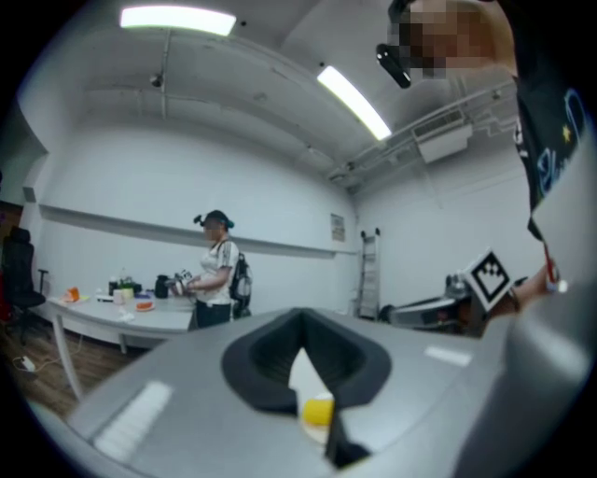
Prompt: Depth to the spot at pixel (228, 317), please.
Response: 3 feet.

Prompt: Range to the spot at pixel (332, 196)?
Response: 10 feet.

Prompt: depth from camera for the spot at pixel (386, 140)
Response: 7 feet.

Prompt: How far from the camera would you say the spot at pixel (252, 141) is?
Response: 6 feet.

